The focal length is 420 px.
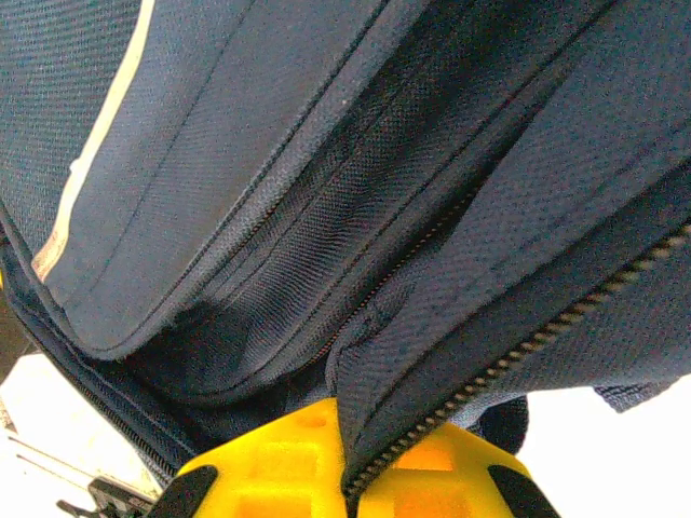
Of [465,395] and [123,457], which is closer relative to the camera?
[465,395]

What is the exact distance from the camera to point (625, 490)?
0.544ft

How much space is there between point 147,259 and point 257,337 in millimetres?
40

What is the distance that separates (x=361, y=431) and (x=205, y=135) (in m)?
0.079

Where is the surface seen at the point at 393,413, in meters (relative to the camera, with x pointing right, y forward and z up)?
(0.007, 0.063, -0.023)

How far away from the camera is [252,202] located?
98 millimetres

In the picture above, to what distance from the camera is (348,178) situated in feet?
0.319

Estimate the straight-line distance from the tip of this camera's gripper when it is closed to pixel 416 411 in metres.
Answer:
0.037

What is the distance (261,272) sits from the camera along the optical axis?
4.66 inches

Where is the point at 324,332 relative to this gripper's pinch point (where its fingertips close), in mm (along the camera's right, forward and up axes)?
(-7, 20, 16)

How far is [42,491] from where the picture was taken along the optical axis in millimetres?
577

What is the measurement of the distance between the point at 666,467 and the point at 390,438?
0.510 ft

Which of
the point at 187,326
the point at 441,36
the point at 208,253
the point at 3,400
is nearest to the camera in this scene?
the point at 441,36

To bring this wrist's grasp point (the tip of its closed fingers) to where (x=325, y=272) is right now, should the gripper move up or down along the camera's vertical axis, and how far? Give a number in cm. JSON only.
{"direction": "up", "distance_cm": 3.2}

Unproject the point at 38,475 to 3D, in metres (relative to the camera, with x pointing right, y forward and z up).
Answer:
(-0.415, 0.562, -0.291)

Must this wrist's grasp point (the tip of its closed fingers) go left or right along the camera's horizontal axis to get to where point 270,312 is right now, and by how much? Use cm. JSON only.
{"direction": "left", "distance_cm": 2.3}

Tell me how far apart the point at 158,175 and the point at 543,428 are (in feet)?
0.571

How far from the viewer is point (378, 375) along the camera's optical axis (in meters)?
0.069

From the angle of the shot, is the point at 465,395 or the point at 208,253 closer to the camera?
the point at 465,395

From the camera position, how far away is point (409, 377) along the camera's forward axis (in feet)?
0.209

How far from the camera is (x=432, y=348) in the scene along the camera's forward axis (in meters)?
0.062

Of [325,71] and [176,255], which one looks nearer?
[325,71]

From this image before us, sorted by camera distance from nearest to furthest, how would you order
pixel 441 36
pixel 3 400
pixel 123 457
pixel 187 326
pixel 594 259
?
pixel 594 259 → pixel 441 36 → pixel 187 326 → pixel 123 457 → pixel 3 400

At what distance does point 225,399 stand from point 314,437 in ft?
0.240

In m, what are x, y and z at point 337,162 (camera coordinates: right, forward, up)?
(-0.002, 0.096, 0.022)

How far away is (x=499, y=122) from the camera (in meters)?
0.086

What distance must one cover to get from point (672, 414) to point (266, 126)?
0.548 ft
